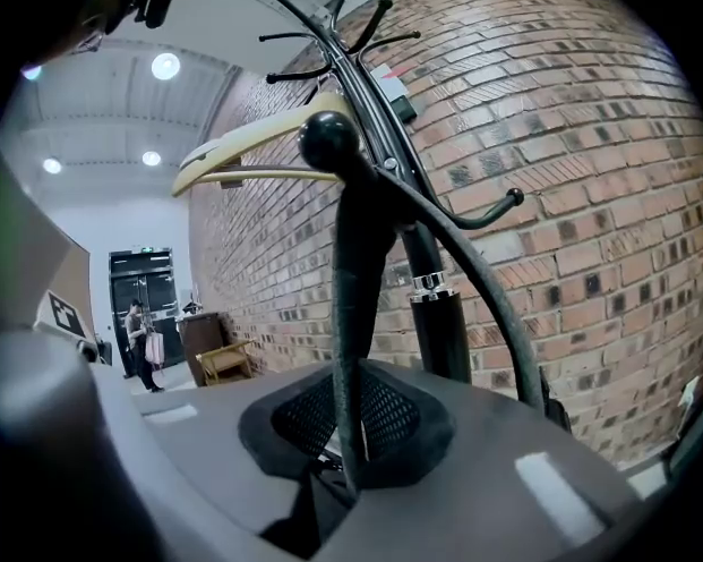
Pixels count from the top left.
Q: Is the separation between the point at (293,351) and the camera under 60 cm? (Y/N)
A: N
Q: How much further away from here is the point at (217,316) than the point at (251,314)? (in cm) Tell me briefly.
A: I'd say 47.3 cm.
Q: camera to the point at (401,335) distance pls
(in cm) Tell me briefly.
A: Its depth is about 43.5 cm.
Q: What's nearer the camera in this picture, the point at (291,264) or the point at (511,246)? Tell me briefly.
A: The closer one is the point at (511,246).
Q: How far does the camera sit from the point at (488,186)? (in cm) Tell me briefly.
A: The point at (488,186) sits about 26.9 cm away.
